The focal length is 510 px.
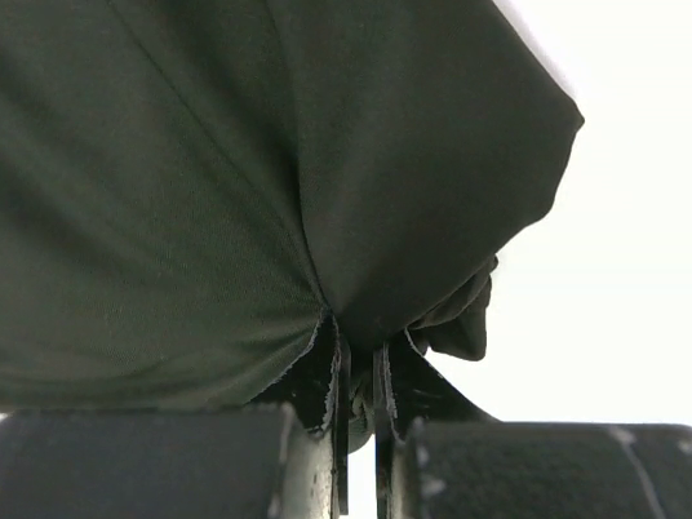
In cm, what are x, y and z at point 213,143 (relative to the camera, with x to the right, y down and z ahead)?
(-3.7, -3.3, 14.5)

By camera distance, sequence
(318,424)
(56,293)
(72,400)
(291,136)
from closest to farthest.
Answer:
(318,424)
(291,136)
(56,293)
(72,400)

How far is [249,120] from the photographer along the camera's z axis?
0.455 feet

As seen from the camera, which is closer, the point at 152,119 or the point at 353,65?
the point at 353,65

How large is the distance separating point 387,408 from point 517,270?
0.08 metres

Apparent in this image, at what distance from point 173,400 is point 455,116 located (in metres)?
0.14

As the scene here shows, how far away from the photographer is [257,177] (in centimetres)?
14.3

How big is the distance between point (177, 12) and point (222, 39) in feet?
0.04

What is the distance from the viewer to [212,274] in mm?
159

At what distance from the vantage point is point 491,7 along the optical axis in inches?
4.42

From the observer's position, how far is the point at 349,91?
0.13m

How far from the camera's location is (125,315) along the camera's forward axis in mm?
172

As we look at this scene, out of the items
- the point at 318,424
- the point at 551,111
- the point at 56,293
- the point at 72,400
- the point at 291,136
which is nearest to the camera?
the point at 318,424

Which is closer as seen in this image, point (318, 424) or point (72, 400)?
point (318, 424)

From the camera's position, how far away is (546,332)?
14.3 centimetres

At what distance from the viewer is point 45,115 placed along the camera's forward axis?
15.6 centimetres

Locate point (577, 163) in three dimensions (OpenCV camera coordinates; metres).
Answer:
(0.057, -0.024, 0.121)

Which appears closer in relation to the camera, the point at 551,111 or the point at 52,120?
the point at 551,111

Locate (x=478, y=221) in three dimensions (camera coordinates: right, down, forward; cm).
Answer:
(3.5, -1.0, 13.3)

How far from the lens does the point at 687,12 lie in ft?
0.33

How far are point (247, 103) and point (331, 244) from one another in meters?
0.04

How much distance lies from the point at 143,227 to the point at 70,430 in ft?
0.44

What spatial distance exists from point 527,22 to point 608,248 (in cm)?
6.0
